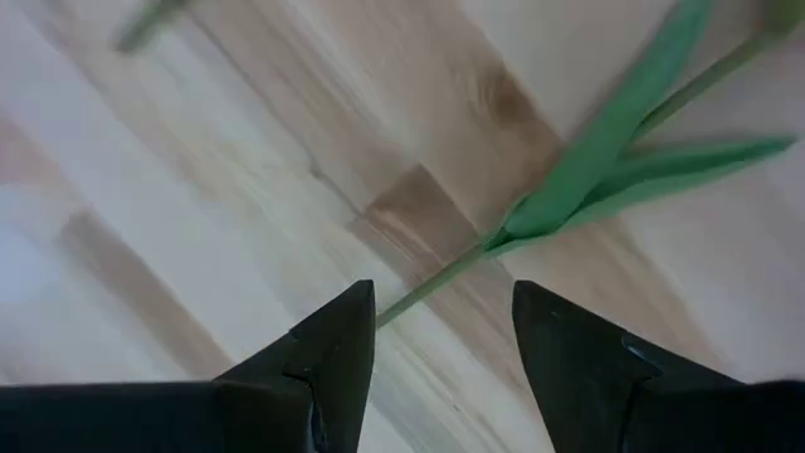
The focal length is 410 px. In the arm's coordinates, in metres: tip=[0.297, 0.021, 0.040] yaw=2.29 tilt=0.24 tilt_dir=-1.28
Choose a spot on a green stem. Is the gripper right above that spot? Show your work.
Green stem: at (759, 43)
Spot straight below the gripper: (461, 249)
Error right in the picture ≈ 0.086 m
Error up in the picture ≈ 0.069 m
Picture right, in the arm's axes = (cos(yaw), sin(yaw)) = (cos(2.29), sin(2.29)) = (-0.659, 0.752)
Picture up, in the arm's axes = (-sin(yaw), cos(yaw)) = (-0.752, -0.659)
Move = error right × picture right + error up × picture up = 0.086 × (-0.659, 0.752) + 0.069 × (-0.752, -0.659) = (-0.109, 0.019) m
Target = tip + move = (0.297, 0.021) + (-0.109, 0.019) = (0.188, 0.040) m
Length of the move = √((-0.109)² + 0.019²) = 0.111 m
Lined up (within 0.02 m)? 0.111 ≥ 0.02, so no
